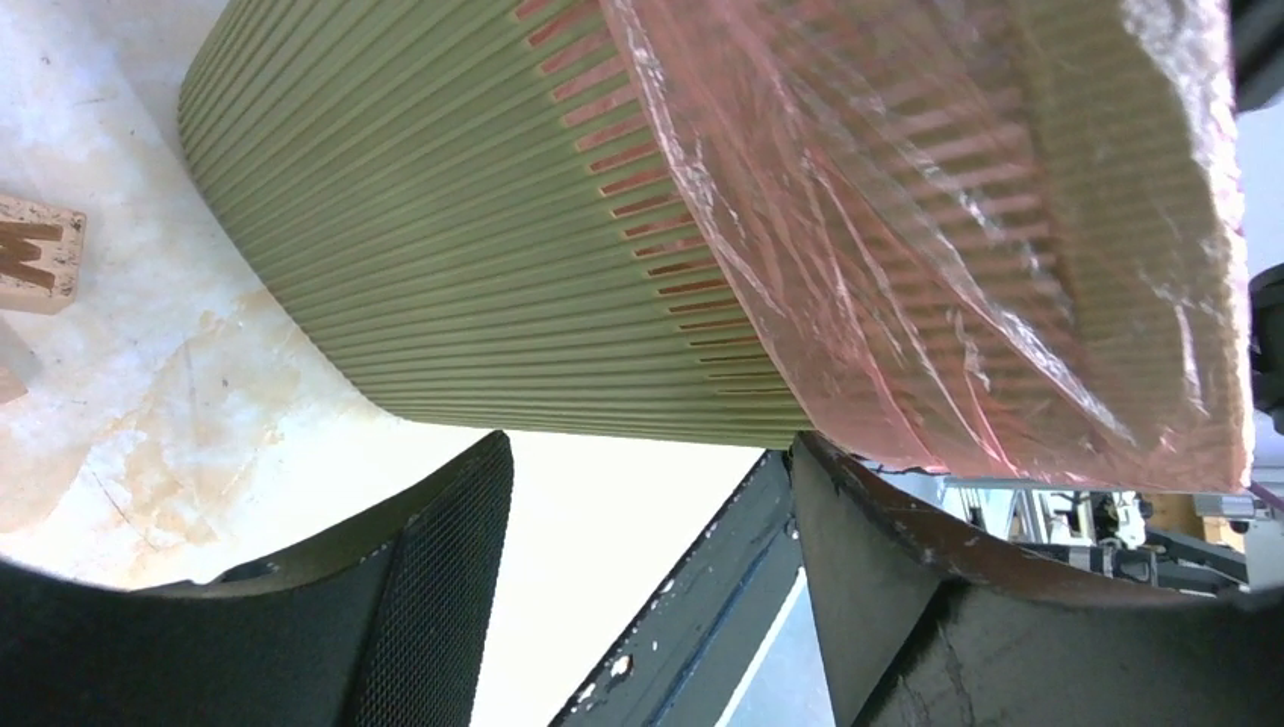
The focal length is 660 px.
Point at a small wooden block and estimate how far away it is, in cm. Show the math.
Pixel: (38, 258)
Opposite edges: (30, 313), (44, 203)
Apparent size = √((44 - 30)² + (313 - 203)²) = 111 px
True size ≈ 3.5 cm
Distance from the camera = focal length × true size / apparent size = 660 × 3.5 / 111 = 20.8 cm
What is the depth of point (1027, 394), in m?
0.111
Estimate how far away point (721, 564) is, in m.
0.505
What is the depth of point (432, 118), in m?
0.153
